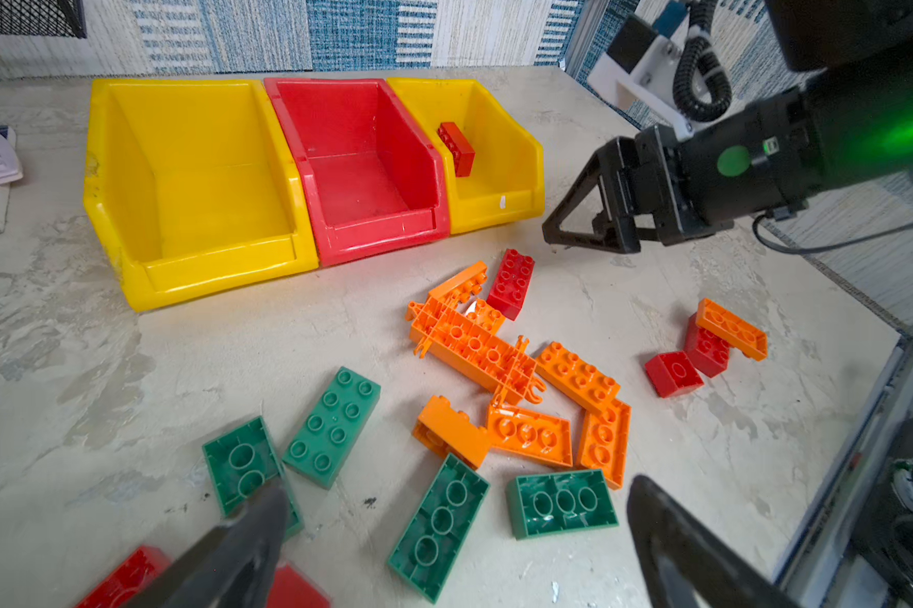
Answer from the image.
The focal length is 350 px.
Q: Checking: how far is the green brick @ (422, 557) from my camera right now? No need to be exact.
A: 0.19 meters.
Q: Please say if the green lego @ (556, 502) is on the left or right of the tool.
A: Right.
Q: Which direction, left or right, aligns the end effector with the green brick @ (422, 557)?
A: Left.
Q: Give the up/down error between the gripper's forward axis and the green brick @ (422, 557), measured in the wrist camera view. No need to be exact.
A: 0.12 meters down.
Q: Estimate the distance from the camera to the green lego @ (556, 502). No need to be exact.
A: 0.22 meters.
